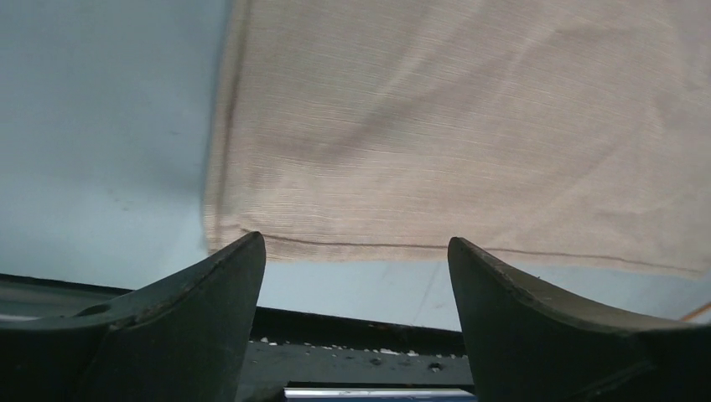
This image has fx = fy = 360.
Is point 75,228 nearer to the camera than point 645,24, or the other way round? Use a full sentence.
The nearer to the camera, of point 645,24 and point 75,228, is point 75,228.
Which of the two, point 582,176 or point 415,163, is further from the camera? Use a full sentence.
Out of point 582,176 and point 415,163, the one further from the camera is point 582,176.
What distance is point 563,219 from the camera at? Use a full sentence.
In this image, the depth of point 563,219 is roughly 9.9 in.
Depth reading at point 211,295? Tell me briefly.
The camera's distance to point 211,295 comes out to 3.9 in.
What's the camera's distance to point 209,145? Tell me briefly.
The range from the camera to point 209,145 is 5.7 in.
